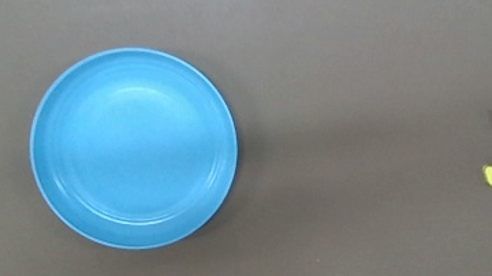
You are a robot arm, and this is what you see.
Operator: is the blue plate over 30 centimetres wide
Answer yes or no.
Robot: no
